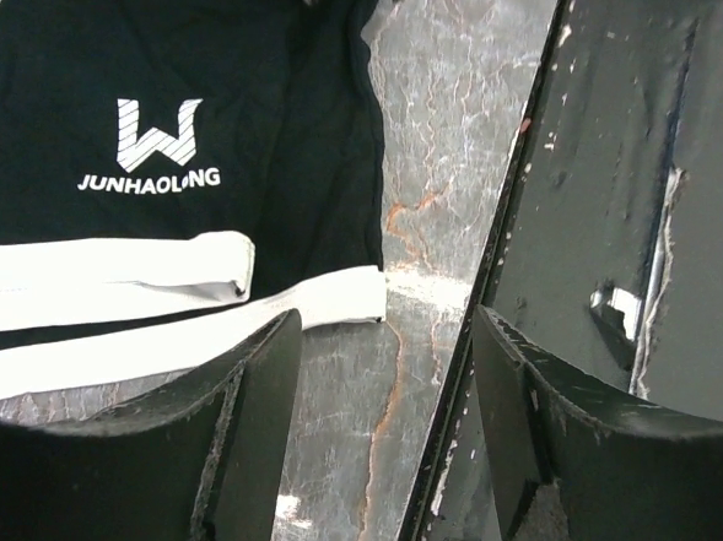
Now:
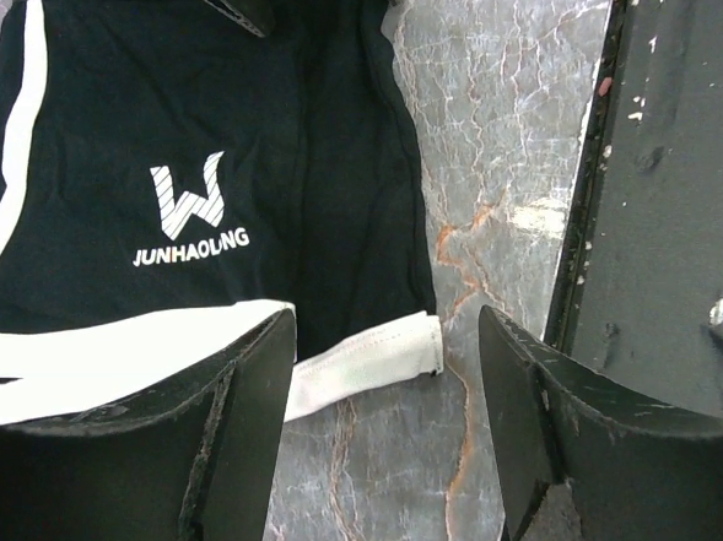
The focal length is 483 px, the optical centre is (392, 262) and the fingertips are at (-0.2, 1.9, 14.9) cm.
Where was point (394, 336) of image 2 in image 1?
[345, 286]
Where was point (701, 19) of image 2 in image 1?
[596, 90]
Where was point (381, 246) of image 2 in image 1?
[343, 207]
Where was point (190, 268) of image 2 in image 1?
[144, 201]
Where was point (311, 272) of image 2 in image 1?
[272, 221]
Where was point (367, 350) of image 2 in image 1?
[319, 295]
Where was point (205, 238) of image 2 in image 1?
[167, 175]
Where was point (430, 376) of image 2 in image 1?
[372, 324]
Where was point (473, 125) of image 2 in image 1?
[428, 128]
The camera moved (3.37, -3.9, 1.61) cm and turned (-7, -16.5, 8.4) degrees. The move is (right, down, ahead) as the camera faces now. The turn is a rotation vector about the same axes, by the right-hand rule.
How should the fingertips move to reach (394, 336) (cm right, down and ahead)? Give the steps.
In image 1: (345, 286)
Lens distortion: small
Without the rotation = (345, 286) rotated by (7, 16.5, -8.4) degrees = (485, 223)
Disparity in y = 223 - 336 = -113 px
Pixels from centre = 223 - 262 = -39 px
Depth = (focal length * move down - pixels from centre * move ahead) / disparity = (483 * (-3.9) - (-39) * 1.61) / (-113) = (-1883.7 - (-62.79)) / (-113) = -1820.91 / (-113) = 16.1 cm
Right of the camera = (x - centre x) * depth / focal length = (394 - 392) * 16.1 / 483 = 0.1 cm
Down from the camera = (y - centre y) * depth / focal length = (336 - 262) * 16.1 / 483 = 2.5 cm
Offset = (right, down, depth) - fingertips = (0.1, 2.5, 16.1) - (-0.2, 1.9, 14.9) = (0.3, 0.6, 1.2) cm
Is that point where the fingertips would close? maybe
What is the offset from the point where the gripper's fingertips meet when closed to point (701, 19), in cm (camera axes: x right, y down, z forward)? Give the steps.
In image 1: (596, 90)
Lens distortion: small
Without the rotation = (596, 90) rotated by (7, 16.5, -8.4) degrees = (767, -69)
Disparity in y = -69 - 19 = -88 px
Pixels from centre = -69 - 262 = -331 px
Depth = (focal length * move down - pixels from centre * move ahead) / disparity = (483 * (-3.9) - (-331) * 1.61) / (-88) = (-1883.7 - (-532.91)) / (-88) = -1350.79 / (-88) = 15.3 cm
Right of the camera ~ 9.9 cm
Down from the camera ~ -7.8 cm
Offset = (right, down, depth) - fingertips = (9.9, -7.8, 15.3) - (-0.2, 1.9, 14.9) = (10.1, -9.7, 0.4) cm
Is that point where the fingertips would close? no
